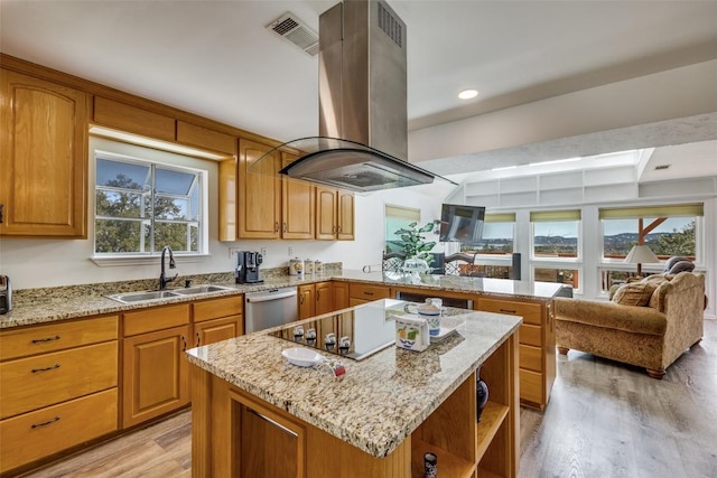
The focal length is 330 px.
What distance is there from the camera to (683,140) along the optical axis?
268 cm

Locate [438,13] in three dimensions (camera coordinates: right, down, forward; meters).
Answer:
(0.41, -1.16, 1.69)

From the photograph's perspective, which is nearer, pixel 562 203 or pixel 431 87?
pixel 431 87

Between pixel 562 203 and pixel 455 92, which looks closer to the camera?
pixel 455 92

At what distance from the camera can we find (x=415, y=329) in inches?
50.1

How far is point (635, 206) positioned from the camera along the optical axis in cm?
575

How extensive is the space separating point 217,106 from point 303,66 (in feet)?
3.29

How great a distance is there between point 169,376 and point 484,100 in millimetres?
3265

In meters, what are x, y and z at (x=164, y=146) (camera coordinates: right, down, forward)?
(-1.68, -0.81, 2.83)

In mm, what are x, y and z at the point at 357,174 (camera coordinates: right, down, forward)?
(-3, -330, 1661)

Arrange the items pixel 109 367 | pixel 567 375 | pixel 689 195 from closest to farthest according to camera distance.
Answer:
pixel 109 367
pixel 567 375
pixel 689 195

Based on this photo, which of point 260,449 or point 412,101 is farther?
point 412,101

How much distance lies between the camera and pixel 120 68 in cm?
214

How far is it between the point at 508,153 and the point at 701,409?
2.49 meters

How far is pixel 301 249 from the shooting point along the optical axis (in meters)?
4.15

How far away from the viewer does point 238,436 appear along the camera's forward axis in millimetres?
1114

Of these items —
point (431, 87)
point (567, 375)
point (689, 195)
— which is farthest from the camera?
point (689, 195)

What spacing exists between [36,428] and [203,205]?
2004mm

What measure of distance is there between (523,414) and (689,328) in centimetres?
271

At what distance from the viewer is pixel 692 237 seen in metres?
5.38

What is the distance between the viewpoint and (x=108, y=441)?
2.12 metres

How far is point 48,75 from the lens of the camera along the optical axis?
6.91ft

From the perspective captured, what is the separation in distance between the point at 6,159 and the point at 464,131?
336cm
